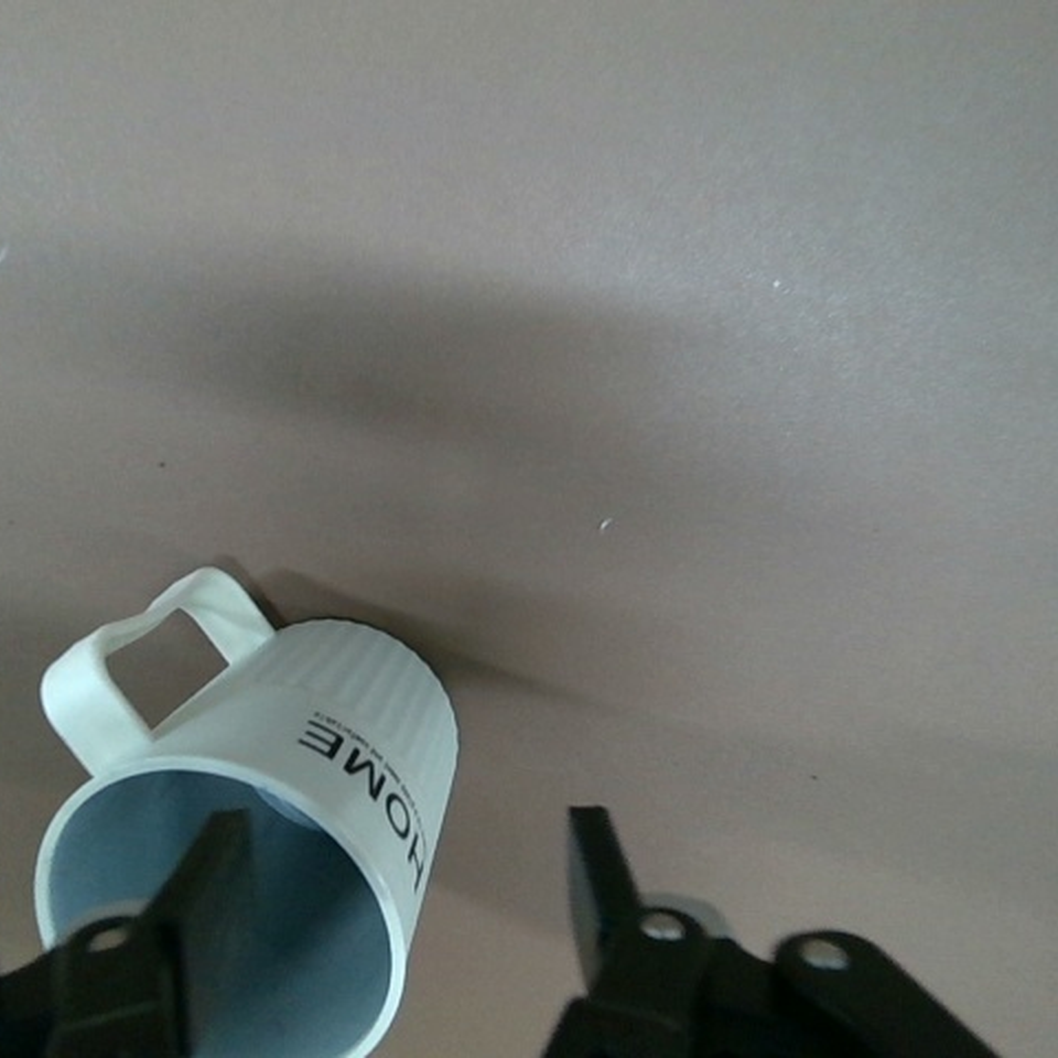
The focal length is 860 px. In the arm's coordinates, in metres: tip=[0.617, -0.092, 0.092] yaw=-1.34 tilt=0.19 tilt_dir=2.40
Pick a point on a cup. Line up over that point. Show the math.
Cup: pixel (320, 732)
Spot straight below the gripper: (476, 662)
Error right in the image ≈ -0.027 m
Error up in the image ≈ 0.006 m (measured parallel to the ground, though from here the point appears below the landing spot)
Image right, in the arm's axes = (cos(yaw), sin(yaw)) = (cos(-1.34), sin(-1.34)) = (0.229, -0.973)
Image up, in the arm's axes = (-sin(yaw), cos(yaw)) = (0.973, 0.229)
Move = error right × image right + error up × image up = -0.027 × (0.229, -0.973) + 0.006 × (0.973, 0.229) = (0.000, 0.028) m
Target = tip + move = (0.617, -0.092) + (0.000, 0.028) = (0.617, -0.064) m
Length of the move = √(0.000² + 0.028²) = 0.028 m
Lined up before moving (within 0.02 m)? 0.028 ≥ 0.02, so no
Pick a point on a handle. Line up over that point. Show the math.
Handle: pixel (91, 715)
Spot straight below the gripper: (476, 662)
Error right in the image ≈ -0.075 m
Error up in the image ≈ 0.014 m (measured parallel to the ground, though from here the point appears below the landing spot)
Image right, in the arm's axes = (cos(yaw), sin(yaw)) = (cos(-1.34), sin(-1.34)) = (0.229, -0.973)
Image up, in the arm's axes = (-sin(yaw), cos(yaw)) = (0.973, 0.229)
Move = error right × image right + error up × image up = -0.075 × (0.229, -0.973) + 0.014 × (0.973, 0.229) = (-0.004, 0.076) m
Target = tip + move = (0.617, -0.092) + (-0.004, 0.076) = (0.613, -0.016) m
Length of the move = √((-0.004)² + 0.076²) = 0.076 m
Lined up before moving (within 0.02 m)? 0.076 ≥ 0.02, so no
